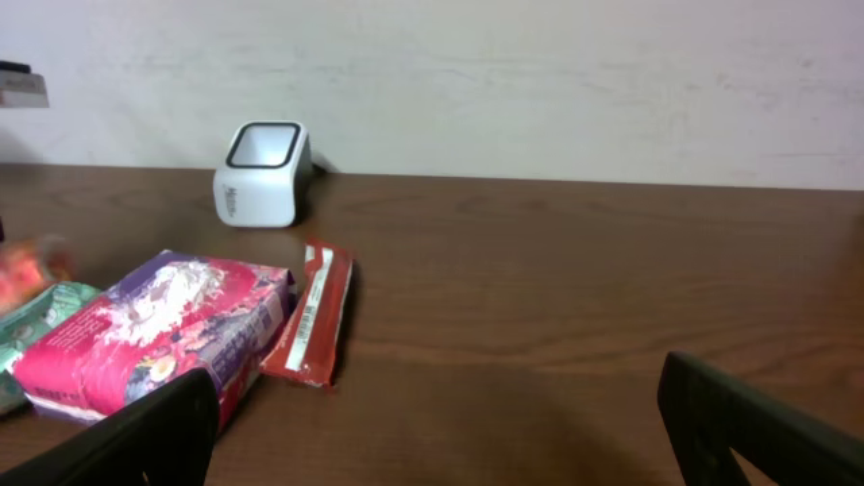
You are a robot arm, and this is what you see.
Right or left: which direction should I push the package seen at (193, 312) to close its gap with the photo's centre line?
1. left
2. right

2. right

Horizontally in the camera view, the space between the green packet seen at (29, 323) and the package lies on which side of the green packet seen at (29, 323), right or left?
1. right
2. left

1. right

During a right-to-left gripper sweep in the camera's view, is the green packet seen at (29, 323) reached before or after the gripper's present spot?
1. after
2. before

1. after

